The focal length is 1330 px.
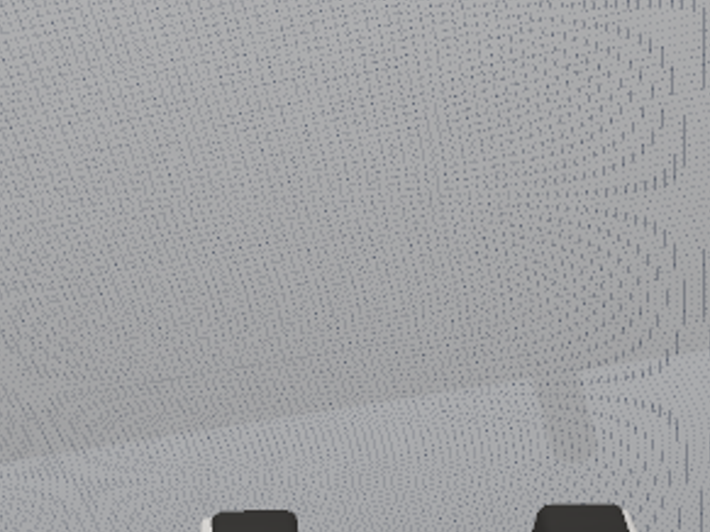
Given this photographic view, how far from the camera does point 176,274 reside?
1701mm

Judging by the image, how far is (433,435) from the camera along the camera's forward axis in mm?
1972

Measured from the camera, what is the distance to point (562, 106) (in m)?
1.57

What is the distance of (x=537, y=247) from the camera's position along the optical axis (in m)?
1.73

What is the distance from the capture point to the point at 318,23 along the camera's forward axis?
145.6cm

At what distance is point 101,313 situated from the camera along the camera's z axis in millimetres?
1738

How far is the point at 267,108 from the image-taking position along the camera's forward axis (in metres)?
1.53
